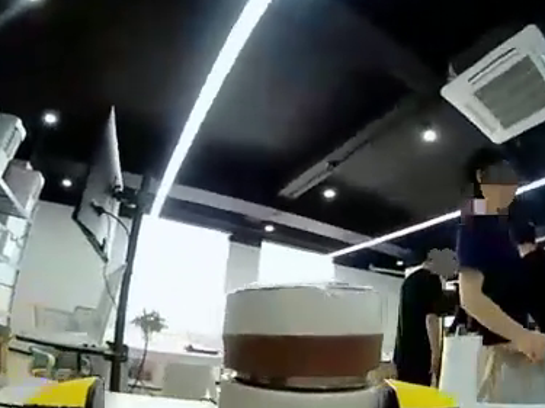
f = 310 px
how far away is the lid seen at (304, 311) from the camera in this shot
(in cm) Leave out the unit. 8
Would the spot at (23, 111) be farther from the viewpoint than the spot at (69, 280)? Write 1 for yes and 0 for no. 0
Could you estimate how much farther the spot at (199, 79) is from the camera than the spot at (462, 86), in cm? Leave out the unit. 65
